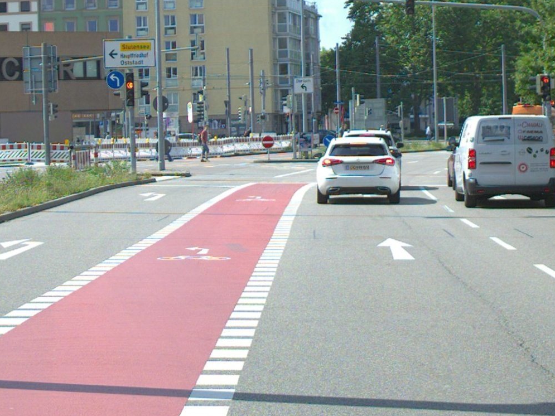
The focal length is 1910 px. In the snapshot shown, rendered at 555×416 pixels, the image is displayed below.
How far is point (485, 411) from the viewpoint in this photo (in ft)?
34.2

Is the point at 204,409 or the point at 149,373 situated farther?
the point at 149,373

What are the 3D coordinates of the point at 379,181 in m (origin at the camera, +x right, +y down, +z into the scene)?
(2.17, -0.56, 40.72)

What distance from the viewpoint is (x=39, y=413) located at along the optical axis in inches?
408

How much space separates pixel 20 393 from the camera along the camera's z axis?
11077 millimetres

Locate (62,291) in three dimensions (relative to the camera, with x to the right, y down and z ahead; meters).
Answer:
(-2.06, 0.80, 18.30)

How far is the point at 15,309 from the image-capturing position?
53.7 feet

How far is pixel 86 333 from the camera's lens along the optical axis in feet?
47.2

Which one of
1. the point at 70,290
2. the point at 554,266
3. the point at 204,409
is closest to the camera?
the point at 204,409

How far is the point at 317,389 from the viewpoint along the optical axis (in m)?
11.4

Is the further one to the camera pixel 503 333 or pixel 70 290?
pixel 70 290

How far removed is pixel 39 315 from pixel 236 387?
15.6ft

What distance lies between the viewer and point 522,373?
12.2 meters

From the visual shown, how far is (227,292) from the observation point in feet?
60.1

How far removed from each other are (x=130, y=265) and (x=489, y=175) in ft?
57.3

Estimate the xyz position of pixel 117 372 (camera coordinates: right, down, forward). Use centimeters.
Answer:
(-101, 103, 1209)

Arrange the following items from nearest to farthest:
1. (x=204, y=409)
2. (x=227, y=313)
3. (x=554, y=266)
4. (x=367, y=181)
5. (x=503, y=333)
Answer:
(x=204, y=409) < (x=503, y=333) < (x=227, y=313) < (x=554, y=266) < (x=367, y=181)

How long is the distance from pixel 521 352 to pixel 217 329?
2641mm

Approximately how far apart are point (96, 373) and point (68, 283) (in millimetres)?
7389

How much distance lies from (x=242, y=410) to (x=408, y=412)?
90cm

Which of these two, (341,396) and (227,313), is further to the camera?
(227,313)

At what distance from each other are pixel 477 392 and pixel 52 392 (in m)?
2.48

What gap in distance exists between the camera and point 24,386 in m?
11.6
